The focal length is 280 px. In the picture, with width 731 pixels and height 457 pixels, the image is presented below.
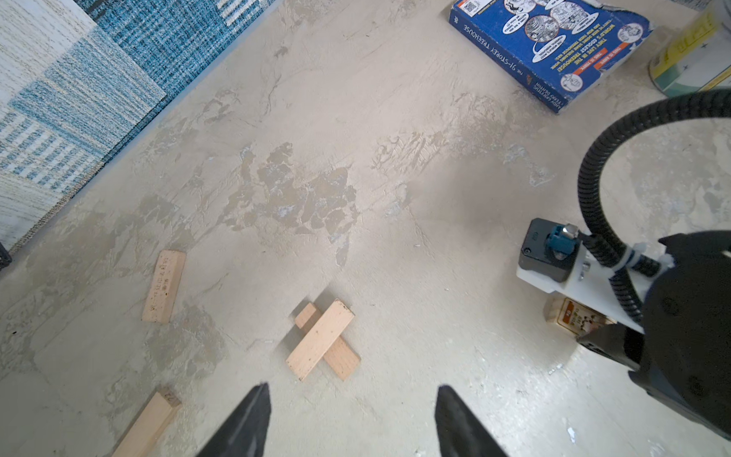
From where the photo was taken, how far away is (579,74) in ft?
1.10

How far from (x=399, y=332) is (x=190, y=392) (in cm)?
22.8

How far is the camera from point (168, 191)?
0.36 meters

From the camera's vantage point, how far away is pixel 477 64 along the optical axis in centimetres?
38.0

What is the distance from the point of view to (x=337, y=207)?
342 millimetres

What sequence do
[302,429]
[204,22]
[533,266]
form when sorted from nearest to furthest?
1. [533,266]
2. [302,429]
3. [204,22]

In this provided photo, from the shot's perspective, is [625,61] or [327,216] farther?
[625,61]

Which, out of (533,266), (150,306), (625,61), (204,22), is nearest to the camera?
(533,266)

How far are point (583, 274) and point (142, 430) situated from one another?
1.342 feet

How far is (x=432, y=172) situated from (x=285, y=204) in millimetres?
184

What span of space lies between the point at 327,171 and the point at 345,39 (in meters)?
0.20

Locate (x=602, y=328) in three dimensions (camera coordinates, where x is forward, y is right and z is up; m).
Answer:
(0.232, 0.183, -0.071)

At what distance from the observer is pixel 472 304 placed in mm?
305

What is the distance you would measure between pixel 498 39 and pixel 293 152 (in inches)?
11.75

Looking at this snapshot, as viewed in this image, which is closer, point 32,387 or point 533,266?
point 533,266

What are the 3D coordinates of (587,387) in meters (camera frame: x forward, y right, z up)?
(0.282, 0.206, -0.138)

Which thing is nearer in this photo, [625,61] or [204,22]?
[625,61]

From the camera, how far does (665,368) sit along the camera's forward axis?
0.416 ft

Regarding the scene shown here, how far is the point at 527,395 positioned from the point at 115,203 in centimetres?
52.6

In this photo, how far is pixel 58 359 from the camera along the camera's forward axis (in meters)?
0.32

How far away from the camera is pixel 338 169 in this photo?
35.5cm

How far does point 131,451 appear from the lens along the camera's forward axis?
27.7 cm

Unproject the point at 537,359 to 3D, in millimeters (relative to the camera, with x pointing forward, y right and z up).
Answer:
(290, 166, -118)
